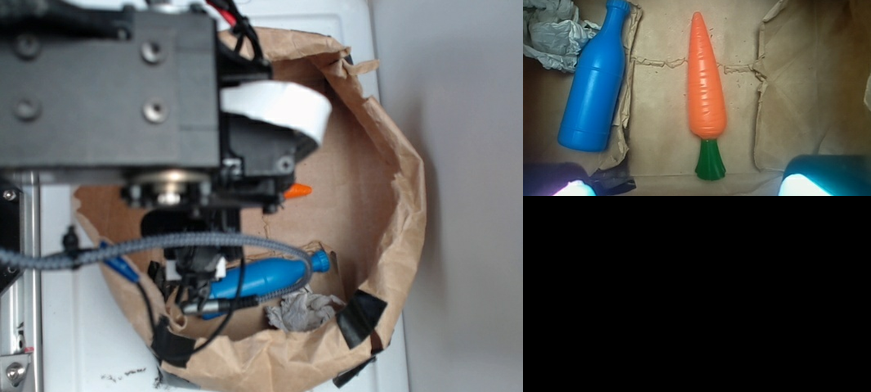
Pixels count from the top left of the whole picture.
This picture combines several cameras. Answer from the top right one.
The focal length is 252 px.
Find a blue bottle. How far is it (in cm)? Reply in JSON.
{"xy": [594, 81], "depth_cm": 17.3}
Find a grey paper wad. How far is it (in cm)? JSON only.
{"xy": [547, 26], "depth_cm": 16.5}
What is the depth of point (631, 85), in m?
0.20
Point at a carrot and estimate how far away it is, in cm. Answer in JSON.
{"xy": [705, 78], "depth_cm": 19.2}
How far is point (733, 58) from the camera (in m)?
0.21
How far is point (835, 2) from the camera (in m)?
0.19
